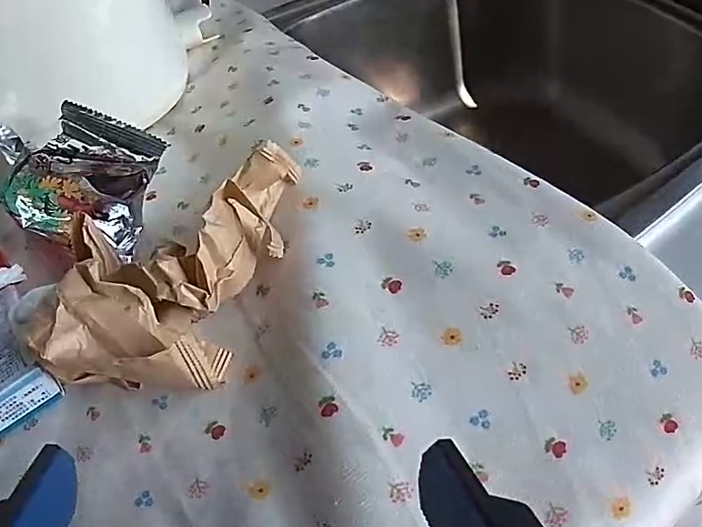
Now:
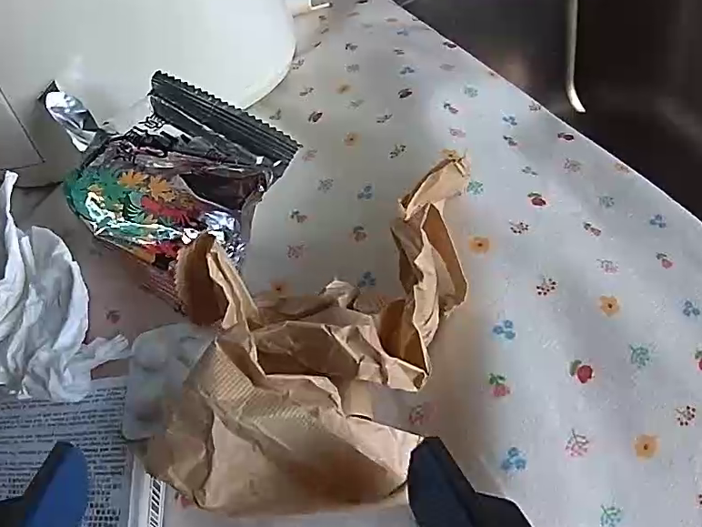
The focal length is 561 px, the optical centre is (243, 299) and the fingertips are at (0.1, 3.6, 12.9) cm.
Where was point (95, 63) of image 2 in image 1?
[23, 98]
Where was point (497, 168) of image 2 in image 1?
[335, 147]
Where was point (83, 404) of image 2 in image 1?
out of view
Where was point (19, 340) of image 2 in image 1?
out of view
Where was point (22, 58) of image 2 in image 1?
out of view
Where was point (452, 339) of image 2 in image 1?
[283, 271]
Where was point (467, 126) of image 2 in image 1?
[315, 119]
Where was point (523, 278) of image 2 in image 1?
[344, 222]
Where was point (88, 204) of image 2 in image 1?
[18, 204]
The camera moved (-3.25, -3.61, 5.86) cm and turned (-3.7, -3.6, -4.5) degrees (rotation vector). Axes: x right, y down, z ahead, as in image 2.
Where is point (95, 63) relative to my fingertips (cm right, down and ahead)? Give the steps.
In image 1: (23, 98)
Lens distortion: too large to triangulate
Depth ≈ 23.8 cm
Right of the camera ≈ -6.9 cm
Down from the camera ≈ -11.0 cm
Offset = (right, down, depth) - fingertips = (-6.9, -11.0, 23.8) - (0.1, 3.6, 12.9) = (-7.0, -14.6, 10.9) cm
Between the fingers? no
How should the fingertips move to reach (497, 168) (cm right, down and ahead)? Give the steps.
In image 1: (335, 147)
Lens distortion: too large to triangulate
Depth ≈ 20.4 cm
Right of the camera ≈ 10.2 cm
Down from the camera ≈ -5.2 cm
Offset = (right, down, depth) - fingertips = (10.2, -5.2, 20.4) - (0.1, 3.6, 12.9) = (10.1, -8.8, 7.5) cm
Between the fingers? no
